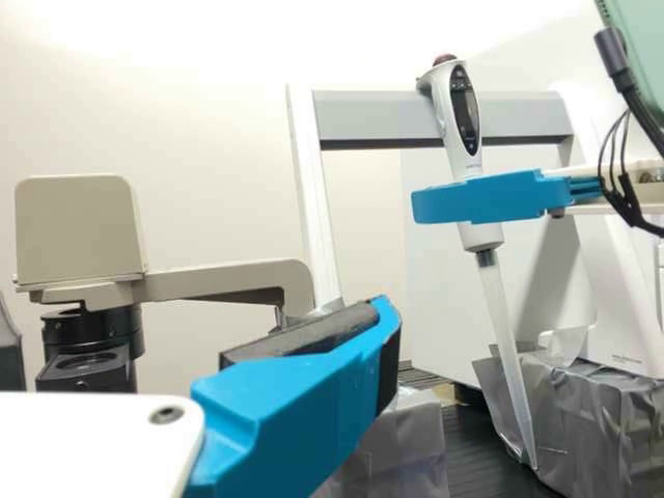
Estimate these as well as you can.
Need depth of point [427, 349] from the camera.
Depth: 70 cm.
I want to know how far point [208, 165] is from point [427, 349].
About 70 cm.
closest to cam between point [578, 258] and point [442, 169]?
It looks like point [578, 258] is nearer.
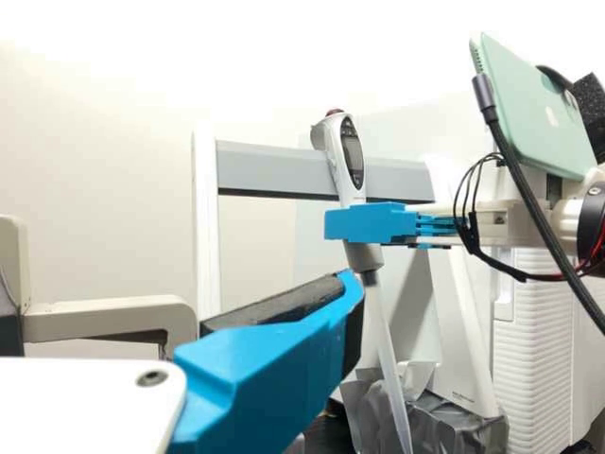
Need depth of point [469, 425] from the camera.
Depth: 41 cm.
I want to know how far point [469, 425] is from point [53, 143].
About 104 cm.
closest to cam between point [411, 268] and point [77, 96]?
It looks like point [411, 268] is nearer.
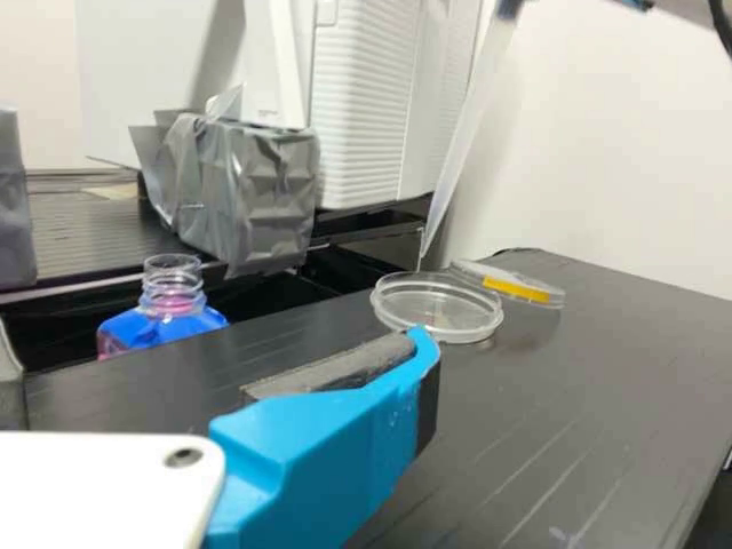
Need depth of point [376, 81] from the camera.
Depth: 49 cm.
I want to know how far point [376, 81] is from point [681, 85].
About 35 cm.
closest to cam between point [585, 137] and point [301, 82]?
It looks like point [301, 82] is nearer.
